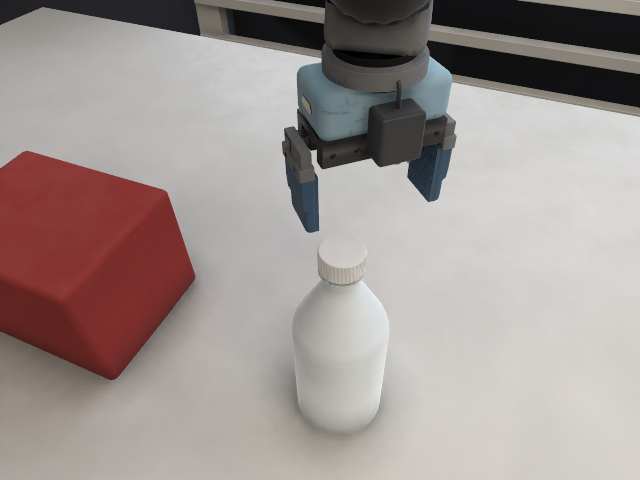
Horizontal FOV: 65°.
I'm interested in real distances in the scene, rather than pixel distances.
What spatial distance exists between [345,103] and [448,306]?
28.6 cm

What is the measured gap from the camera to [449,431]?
0.42 m

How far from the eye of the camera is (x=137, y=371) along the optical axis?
0.47 meters

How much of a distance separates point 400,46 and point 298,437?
31.6 centimetres

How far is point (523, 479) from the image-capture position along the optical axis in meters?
0.40

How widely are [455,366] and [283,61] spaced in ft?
2.28

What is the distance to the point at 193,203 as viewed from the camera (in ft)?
2.13

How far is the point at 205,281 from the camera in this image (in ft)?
1.81

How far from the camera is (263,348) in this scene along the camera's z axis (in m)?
0.49

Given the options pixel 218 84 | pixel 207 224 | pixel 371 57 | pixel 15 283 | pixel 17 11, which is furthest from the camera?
pixel 17 11

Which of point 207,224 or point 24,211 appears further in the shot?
point 207,224

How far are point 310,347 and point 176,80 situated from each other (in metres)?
0.70

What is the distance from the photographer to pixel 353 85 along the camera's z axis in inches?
12.09

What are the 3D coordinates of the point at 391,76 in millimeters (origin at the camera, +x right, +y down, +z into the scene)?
(43, -98, 300)

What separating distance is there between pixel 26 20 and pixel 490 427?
125.1 centimetres

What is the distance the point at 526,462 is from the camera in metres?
0.41

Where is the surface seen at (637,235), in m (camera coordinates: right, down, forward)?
(0.378, -0.005, 0.594)

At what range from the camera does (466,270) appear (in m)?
0.56

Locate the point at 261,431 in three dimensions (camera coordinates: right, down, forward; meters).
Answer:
(-0.050, 0.164, 0.426)

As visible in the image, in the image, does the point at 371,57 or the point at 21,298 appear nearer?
the point at 371,57

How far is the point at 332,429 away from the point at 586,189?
1.555ft

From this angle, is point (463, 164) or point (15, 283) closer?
point (15, 283)

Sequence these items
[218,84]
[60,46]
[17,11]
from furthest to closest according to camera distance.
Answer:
[17,11], [60,46], [218,84]
